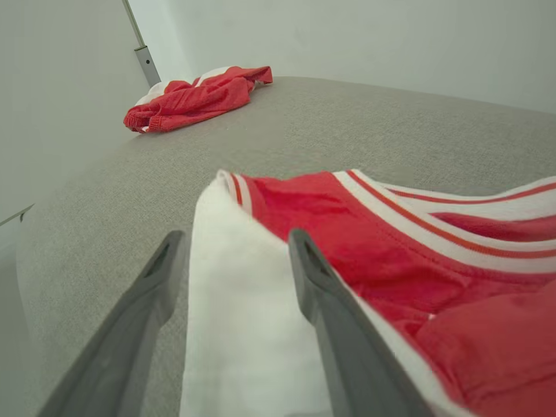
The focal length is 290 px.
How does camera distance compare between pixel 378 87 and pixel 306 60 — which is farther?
pixel 306 60

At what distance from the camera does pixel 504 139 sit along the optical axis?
22.0cm

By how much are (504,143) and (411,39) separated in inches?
14.06

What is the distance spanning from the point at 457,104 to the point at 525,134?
68 millimetres

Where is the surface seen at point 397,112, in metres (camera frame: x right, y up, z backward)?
(0.109, 0.088, -0.282)

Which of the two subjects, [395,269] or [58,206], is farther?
[58,206]

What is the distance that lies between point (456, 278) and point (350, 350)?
4.18 inches

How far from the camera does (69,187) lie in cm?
37.8

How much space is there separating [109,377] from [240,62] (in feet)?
2.82

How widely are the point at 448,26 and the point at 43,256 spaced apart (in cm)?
61.1

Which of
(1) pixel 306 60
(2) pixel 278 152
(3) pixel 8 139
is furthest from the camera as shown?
(3) pixel 8 139

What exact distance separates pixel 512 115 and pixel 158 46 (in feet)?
3.50

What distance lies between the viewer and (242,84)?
39.8 centimetres

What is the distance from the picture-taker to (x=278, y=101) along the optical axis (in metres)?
0.38

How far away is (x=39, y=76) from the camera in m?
0.74

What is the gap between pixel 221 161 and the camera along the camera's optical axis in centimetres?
29.0

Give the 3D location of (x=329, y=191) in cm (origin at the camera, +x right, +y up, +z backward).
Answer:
(3.1, 1.0, -17.6)

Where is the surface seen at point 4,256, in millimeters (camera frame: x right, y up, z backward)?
(-865, -147, -786)

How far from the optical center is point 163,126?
38.3 cm

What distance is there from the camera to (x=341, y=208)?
0.557ft

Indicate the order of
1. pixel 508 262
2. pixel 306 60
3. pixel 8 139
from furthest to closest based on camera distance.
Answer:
pixel 8 139 → pixel 306 60 → pixel 508 262

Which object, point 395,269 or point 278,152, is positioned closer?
point 395,269

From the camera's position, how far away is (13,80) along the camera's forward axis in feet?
2.29
